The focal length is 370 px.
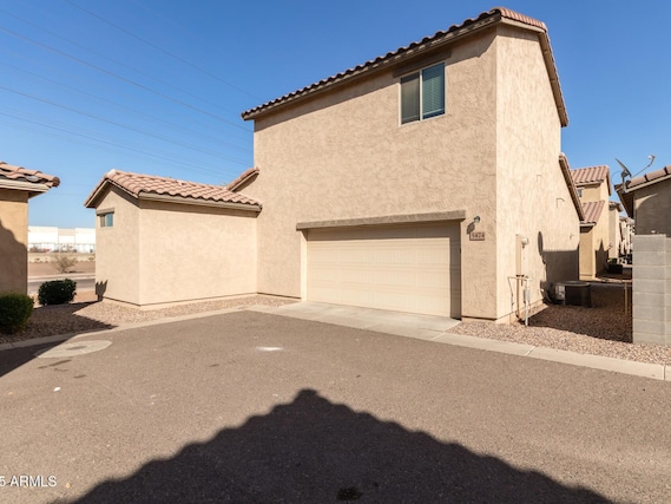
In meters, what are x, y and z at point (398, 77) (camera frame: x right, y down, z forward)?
(1.84, -5.10, 10.67)

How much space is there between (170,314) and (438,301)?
7900 millimetres

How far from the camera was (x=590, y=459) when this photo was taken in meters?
3.28

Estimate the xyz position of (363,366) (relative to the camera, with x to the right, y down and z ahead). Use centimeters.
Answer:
(48, 190, 610)

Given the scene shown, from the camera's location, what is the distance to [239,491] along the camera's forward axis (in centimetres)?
300

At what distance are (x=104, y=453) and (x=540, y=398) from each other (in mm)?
4951

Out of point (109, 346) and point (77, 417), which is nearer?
point (77, 417)

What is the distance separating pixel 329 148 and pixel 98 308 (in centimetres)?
927

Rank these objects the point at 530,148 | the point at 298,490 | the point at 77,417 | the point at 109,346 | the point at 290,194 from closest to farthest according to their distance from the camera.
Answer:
the point at 298,490 → the point at 77,417 → the point at 109,346 → the point at 530,148 → the point at 290,194

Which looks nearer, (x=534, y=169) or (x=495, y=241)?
(x=495, y=241)

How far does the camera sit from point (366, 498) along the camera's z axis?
2864 millimetres

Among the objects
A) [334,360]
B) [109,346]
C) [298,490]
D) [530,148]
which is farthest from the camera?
[530,148]

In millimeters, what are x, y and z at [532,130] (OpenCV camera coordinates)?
(5989, -3689, 10932)

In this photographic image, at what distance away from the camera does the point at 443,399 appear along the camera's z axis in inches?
184

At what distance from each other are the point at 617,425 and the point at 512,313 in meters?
5.81

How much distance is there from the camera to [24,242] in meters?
9.56

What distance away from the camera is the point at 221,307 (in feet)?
41.5

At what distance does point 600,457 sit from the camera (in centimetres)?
331

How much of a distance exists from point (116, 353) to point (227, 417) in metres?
4.01

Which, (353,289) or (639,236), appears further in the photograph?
(353,289)

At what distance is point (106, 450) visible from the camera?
367 cm

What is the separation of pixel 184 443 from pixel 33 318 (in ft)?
31.9

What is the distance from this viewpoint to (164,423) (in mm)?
4208
